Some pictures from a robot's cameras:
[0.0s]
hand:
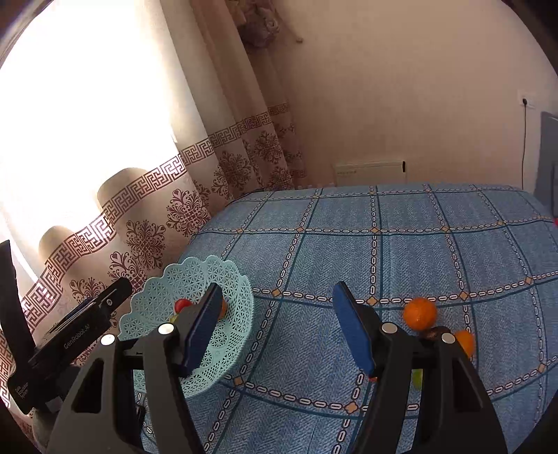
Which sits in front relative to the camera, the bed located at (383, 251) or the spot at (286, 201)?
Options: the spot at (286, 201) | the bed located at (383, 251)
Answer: the bed located at (383, 251)
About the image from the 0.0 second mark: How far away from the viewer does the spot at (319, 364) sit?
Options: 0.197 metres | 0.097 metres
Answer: 0.197 metres
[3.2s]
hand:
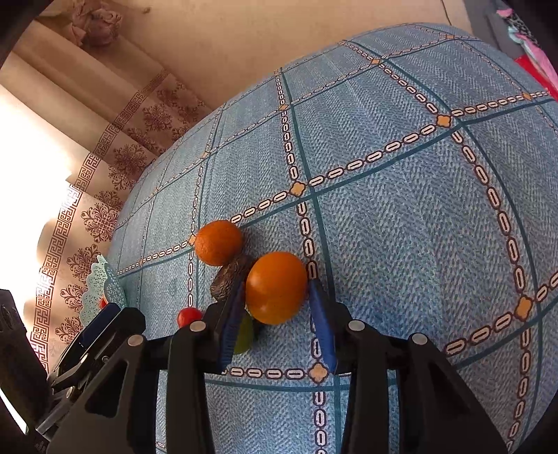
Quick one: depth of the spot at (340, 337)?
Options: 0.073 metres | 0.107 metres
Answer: 0.073 metres
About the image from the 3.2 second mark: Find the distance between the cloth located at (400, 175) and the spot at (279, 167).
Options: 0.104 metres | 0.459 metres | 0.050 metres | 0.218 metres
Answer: 0.104 metres
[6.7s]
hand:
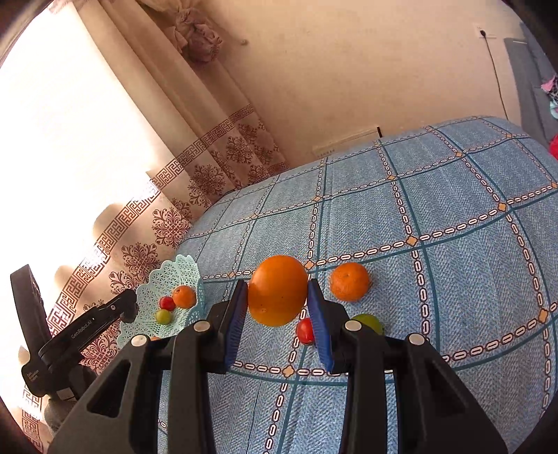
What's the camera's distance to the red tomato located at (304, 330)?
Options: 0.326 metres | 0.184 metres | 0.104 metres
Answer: 0.184 metres
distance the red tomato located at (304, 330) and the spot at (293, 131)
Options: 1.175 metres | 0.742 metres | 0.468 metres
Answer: 1.175 metres
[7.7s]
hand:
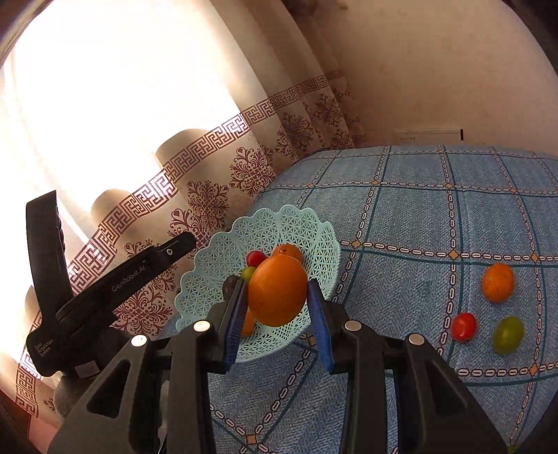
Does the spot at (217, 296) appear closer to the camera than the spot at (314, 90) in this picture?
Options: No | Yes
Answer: Yes
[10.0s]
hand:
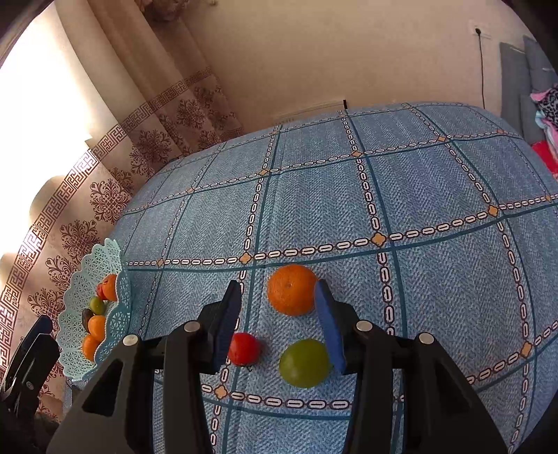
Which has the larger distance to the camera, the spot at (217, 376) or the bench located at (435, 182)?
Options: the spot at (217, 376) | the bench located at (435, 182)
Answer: the bench located at (435, 182)
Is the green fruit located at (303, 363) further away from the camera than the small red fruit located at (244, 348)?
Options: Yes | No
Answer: No
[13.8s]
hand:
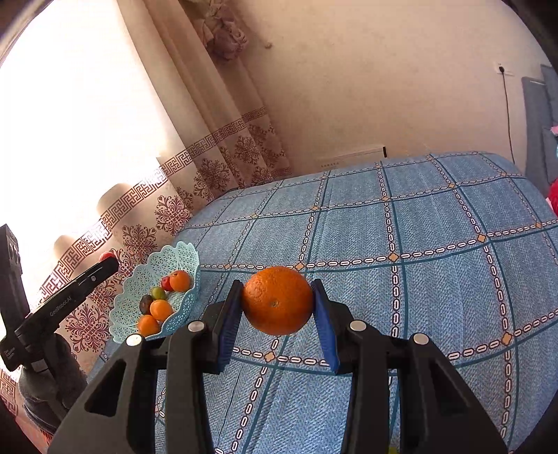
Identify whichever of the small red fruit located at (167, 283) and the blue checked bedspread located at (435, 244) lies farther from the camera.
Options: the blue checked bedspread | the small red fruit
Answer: the small red fruit
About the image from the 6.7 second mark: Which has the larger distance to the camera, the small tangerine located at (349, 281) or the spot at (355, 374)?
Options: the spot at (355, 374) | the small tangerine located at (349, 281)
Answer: the small tangerine located at (349, 281)
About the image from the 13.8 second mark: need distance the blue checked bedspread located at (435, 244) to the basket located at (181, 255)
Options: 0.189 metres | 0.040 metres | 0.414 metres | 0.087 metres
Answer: 0.414 metres
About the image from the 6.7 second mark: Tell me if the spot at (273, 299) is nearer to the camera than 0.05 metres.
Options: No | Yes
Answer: No
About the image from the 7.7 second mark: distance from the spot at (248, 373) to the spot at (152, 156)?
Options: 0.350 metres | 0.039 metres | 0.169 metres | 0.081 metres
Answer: 0.350 metres
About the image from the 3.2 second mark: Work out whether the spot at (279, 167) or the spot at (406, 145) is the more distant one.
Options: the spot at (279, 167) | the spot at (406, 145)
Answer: the spot at (279, 167)
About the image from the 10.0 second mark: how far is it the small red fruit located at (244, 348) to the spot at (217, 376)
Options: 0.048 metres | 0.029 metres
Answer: 0.048 metres
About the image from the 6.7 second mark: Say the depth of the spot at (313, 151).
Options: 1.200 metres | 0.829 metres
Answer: 1.200 metres
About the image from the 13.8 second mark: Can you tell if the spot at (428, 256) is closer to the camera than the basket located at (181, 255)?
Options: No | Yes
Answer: Yes
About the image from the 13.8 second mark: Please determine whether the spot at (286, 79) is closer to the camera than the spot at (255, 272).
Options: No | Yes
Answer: No
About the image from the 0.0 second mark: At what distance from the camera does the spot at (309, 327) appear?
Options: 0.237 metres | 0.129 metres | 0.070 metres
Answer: 0.237 metres
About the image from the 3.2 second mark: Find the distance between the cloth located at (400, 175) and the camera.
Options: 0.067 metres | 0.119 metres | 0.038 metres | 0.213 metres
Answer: 0.119 metres
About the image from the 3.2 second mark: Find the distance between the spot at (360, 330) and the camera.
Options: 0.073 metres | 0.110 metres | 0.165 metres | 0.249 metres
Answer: 0.073 metres
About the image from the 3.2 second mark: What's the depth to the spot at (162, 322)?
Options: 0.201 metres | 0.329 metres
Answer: 0.201 metres
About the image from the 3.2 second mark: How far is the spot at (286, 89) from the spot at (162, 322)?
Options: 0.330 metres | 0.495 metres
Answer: 0.330 metres
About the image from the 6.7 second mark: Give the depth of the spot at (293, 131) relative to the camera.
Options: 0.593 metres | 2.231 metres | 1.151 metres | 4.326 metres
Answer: 1.151 metres
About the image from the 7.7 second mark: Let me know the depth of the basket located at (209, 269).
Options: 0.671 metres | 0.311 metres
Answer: 0.311 metres
